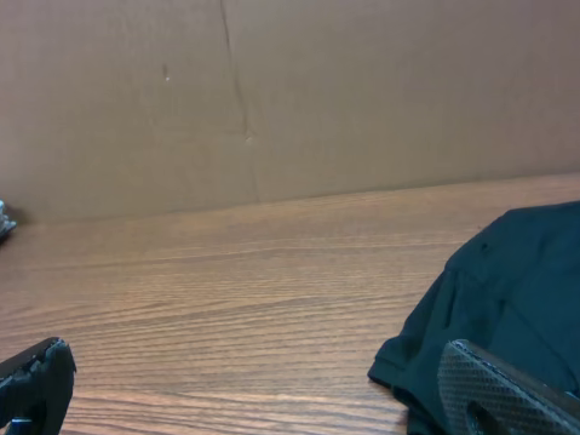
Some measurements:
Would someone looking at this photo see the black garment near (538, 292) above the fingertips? Yes.
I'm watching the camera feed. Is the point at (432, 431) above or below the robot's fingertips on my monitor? Below.
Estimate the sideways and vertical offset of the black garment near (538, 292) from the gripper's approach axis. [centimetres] Right: 23 cm, down: 12 cm.
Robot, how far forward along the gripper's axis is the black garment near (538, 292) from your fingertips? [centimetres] About 19 cm.
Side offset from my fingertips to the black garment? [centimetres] Right: 23 cm.
